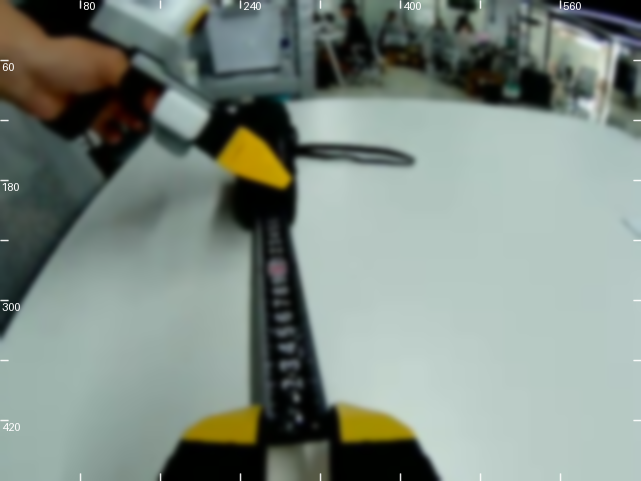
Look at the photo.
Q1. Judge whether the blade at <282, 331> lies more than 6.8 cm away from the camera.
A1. Yes.

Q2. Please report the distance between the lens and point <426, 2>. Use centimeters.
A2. Depth: 504.3 cm.

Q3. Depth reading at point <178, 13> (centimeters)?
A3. Maybe 19.3 cm.

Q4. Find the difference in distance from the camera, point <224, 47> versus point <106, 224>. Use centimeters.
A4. Depth difference is 79.0 cm.

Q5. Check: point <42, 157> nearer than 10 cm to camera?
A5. No.

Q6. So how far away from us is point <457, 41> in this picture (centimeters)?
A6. Depth: 436.5 cm.

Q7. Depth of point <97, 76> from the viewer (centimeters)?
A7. About 17.7 cm from the camera.

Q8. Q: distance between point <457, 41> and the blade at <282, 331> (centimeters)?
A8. I'd say 568.3 cm.

